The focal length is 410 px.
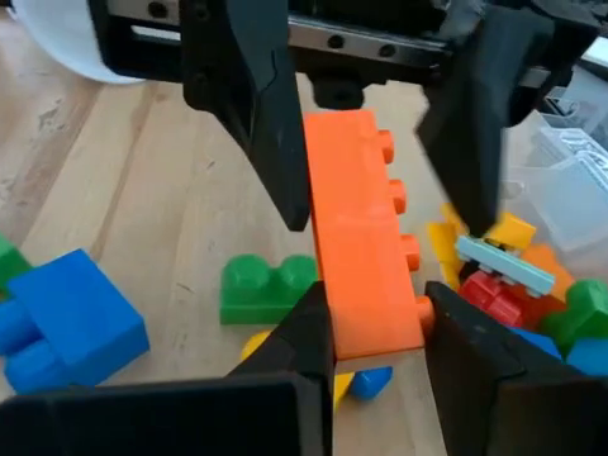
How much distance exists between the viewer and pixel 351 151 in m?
0.103

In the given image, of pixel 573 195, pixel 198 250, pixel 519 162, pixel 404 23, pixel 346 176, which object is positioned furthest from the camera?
pixel 519 162

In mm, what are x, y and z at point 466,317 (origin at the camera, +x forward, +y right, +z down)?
(80, 33, 18)

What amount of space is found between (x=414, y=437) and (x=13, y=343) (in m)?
0.209

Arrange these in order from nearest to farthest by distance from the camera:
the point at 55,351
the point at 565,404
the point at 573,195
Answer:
the point at 565,404 → the point at 55,351 → the point at 573,195

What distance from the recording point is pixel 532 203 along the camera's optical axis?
0.362 meters

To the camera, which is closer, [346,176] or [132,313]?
[346,176]

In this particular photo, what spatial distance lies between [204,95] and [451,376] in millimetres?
125

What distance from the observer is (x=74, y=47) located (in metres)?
0.403

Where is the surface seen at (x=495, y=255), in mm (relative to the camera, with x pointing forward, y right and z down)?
(251, 123, 17)

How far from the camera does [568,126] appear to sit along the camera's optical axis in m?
0.439

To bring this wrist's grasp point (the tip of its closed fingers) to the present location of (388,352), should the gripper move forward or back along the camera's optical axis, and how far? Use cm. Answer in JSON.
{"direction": "back", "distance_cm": 2.3}

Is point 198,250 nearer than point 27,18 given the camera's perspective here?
Yes

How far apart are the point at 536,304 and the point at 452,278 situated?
5.8 centimetres

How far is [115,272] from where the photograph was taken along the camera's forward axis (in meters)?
0.270

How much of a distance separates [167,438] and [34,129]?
1.286 ft

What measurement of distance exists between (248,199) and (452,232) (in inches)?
6.31

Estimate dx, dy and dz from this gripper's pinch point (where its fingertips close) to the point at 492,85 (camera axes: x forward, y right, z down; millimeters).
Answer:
(17, 39, -64)

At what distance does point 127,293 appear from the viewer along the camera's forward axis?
0.856ft

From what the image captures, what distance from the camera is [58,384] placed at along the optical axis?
199 millimetres

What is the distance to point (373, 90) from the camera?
503mm

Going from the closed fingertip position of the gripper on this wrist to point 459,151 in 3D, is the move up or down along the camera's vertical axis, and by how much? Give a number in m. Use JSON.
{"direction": "up", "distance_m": 0.043}

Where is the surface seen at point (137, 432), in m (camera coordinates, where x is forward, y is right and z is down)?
(0.037, -0.014, 0.018)

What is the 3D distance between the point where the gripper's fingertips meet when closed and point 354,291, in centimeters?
2.1

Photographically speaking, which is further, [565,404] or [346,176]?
[346,176]

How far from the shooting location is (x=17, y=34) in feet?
1.492

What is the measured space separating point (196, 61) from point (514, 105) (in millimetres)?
138
